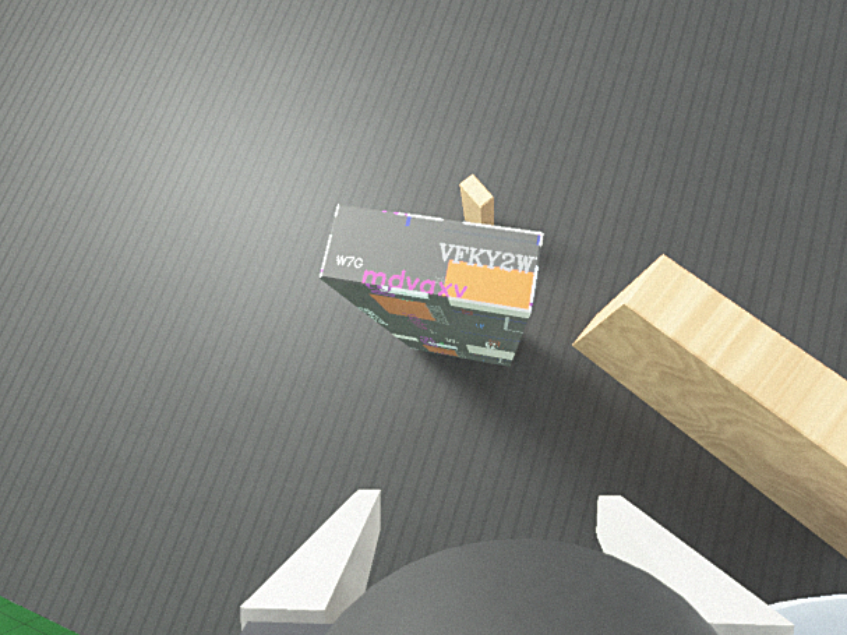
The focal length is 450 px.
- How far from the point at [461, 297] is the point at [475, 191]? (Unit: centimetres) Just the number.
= 15
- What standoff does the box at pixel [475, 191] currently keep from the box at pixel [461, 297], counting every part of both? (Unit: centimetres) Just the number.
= 6
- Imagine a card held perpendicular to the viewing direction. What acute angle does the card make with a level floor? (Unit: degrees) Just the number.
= 14
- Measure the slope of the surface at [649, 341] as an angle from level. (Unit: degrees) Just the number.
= 90
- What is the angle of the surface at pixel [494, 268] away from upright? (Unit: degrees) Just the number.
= 90
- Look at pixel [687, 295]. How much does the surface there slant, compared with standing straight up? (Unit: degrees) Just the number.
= 90
